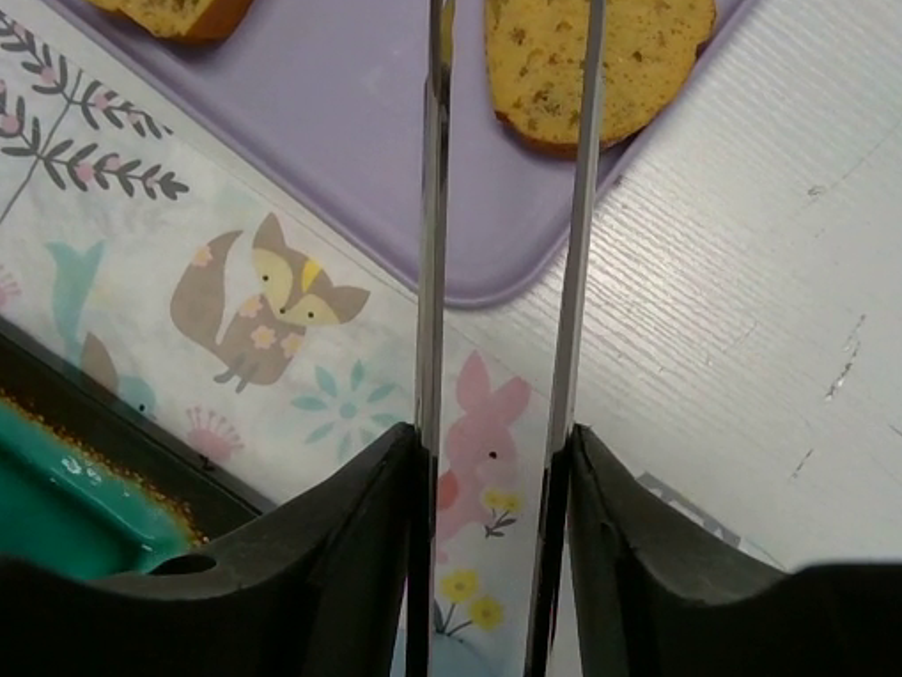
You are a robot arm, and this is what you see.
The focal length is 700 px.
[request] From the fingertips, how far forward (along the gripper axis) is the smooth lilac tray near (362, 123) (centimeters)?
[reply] About 14.8 cm
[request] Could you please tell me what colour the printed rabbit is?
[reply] Pink
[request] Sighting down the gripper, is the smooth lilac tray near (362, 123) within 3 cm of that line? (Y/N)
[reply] N
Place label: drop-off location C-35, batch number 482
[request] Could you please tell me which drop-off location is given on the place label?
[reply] C-35
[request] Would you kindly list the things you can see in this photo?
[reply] There are two pieces of bread on a lilac tray, a cloth or paper printed with animals and flowers, a green dish with a dark rim, a white surface and the gripper.
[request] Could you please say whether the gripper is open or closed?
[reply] It is open.
